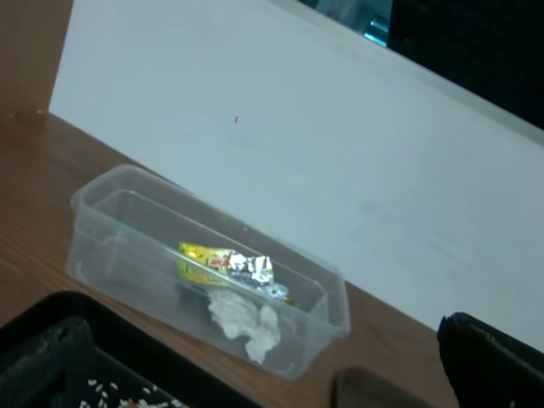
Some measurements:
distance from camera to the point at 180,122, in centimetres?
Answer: 66.0 cm
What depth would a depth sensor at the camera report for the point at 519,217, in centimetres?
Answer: 59.0 cm
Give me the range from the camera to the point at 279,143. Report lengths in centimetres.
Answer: 63.4 cm
